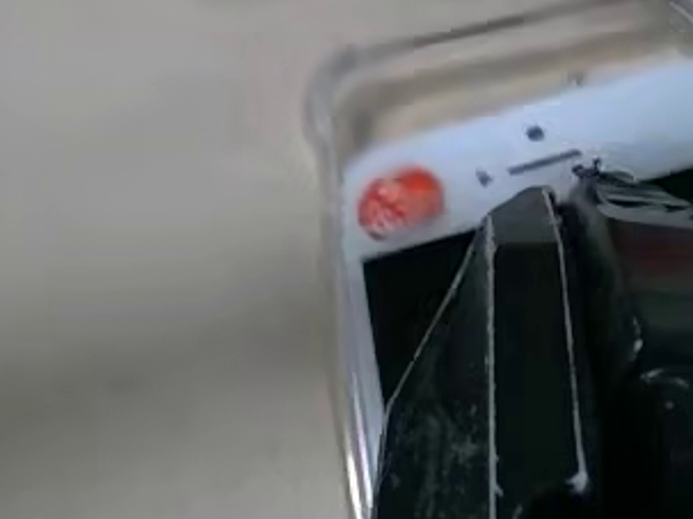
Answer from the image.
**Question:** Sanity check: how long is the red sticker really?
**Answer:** 11 mm

